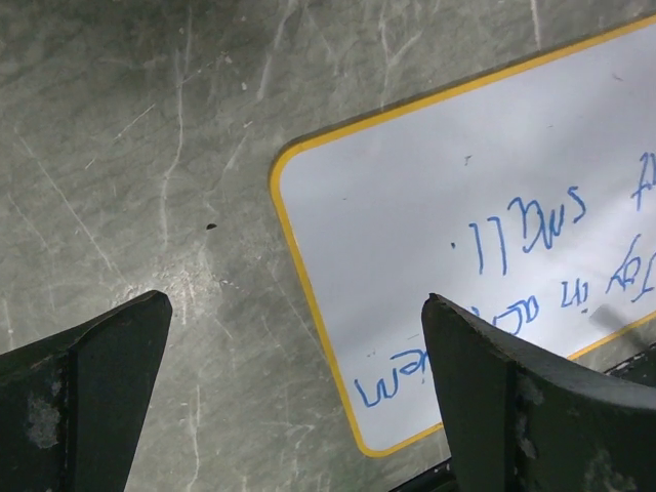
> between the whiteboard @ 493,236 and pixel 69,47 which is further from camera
The whiteboard @ 493,236.
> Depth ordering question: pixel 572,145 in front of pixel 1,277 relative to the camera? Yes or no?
No.
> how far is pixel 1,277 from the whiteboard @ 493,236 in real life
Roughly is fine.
328 mm.
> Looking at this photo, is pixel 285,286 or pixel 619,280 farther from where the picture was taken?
Pixel 619,280.
